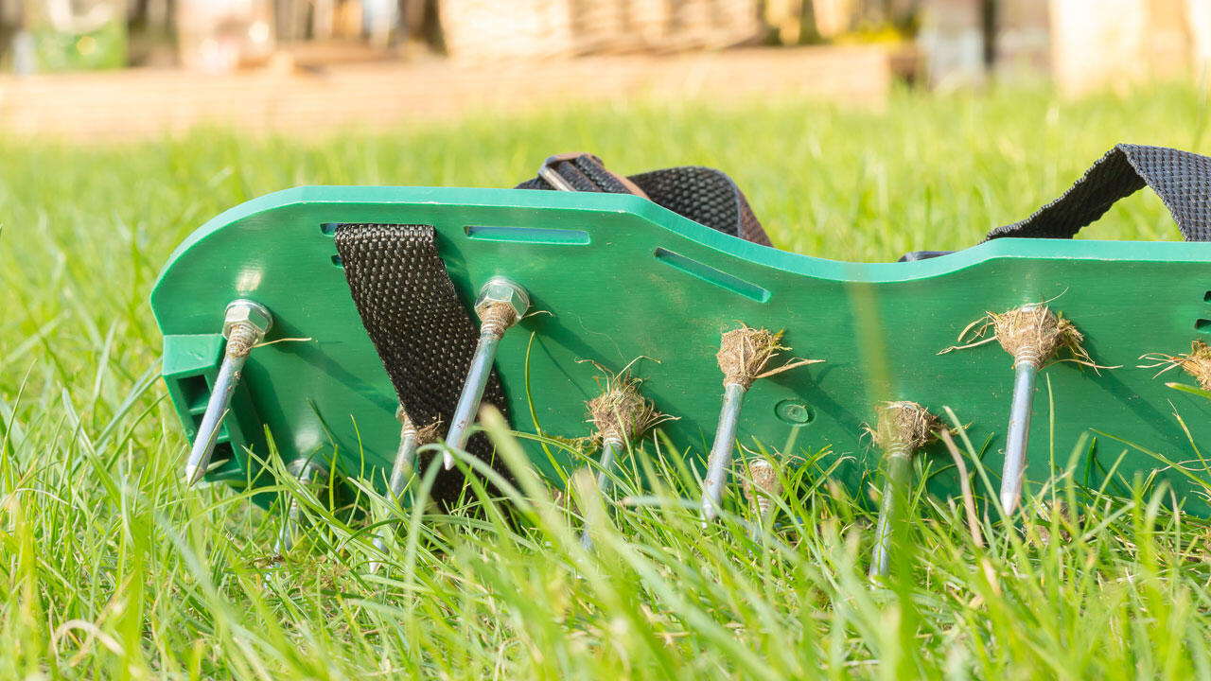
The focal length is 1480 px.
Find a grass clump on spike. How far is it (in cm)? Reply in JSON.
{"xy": [1028, 336], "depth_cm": 36.5}
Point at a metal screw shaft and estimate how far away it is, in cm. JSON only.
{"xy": [493, 327], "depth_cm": 37.1}
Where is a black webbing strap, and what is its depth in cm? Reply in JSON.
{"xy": [415, 326], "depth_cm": 38.9}
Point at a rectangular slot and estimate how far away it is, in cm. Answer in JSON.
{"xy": [528, 235], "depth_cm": 37.8}
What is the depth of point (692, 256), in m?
0.374
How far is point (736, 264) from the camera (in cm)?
37.6
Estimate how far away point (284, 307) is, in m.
0.398
